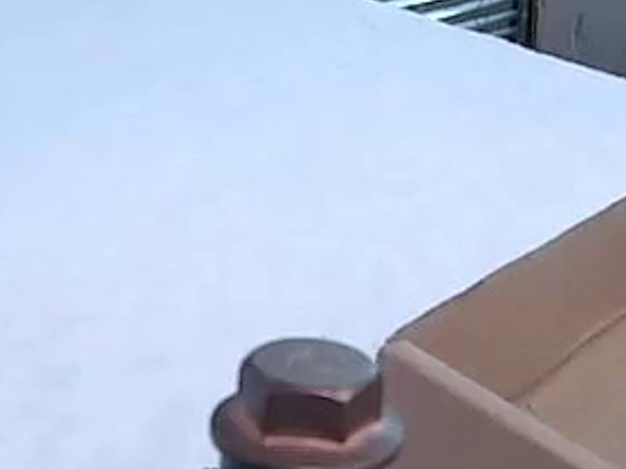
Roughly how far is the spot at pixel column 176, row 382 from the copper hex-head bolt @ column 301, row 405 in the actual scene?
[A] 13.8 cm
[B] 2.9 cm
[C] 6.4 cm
[A] 13.8 cm
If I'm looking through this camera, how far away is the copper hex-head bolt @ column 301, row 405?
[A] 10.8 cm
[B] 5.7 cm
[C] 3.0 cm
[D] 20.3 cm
[A] 10.8 cm
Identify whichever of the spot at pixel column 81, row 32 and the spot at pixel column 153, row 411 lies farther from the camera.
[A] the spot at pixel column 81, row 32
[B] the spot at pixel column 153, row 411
[A] the spot at pixel column 81, row 32
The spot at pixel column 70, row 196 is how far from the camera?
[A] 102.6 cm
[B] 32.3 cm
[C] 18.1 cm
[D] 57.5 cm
[B] 32.3 cm
